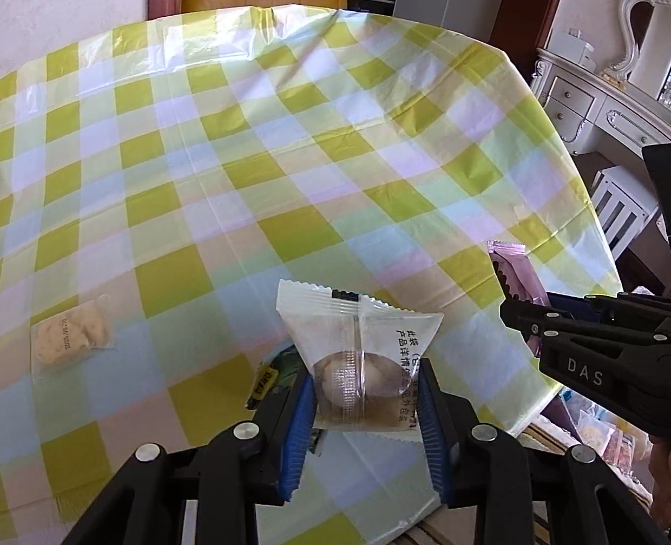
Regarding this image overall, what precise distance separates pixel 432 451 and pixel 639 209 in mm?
1258

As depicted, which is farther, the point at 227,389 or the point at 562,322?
the point at 227,389

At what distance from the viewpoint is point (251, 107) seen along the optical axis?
40.4 centimetres

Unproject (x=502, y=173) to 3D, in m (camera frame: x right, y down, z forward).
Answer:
(0.196, -0.120, 0.349)

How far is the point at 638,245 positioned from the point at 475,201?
172.2 centimetres

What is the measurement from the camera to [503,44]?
1.180 meters

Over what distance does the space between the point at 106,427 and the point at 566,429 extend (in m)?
0.340

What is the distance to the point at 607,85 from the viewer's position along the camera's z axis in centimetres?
81.4

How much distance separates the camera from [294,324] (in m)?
0.113

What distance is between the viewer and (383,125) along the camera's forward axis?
0.403m

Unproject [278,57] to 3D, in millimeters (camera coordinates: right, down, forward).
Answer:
(-97, -339, 443)

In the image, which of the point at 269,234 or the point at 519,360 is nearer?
the point at 519,360

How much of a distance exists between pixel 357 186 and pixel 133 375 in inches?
10.52

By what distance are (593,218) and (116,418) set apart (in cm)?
48.4

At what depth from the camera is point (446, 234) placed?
301 mm

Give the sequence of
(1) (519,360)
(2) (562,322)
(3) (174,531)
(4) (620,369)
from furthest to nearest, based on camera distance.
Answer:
(1) (519,360)
(2) (562,322)
(4) (620,369)
(3) (174,531)

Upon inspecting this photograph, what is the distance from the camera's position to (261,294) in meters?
0.236

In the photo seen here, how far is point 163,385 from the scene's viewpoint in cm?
18.1

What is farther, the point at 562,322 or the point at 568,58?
the point at 568,58

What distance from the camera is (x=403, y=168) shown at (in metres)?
0.365

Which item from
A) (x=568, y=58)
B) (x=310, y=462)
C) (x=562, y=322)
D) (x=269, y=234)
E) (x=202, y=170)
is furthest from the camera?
(x=568, y=58)

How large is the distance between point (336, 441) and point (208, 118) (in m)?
0.407

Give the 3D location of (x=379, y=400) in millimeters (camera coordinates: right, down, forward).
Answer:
(14, 41, 101)
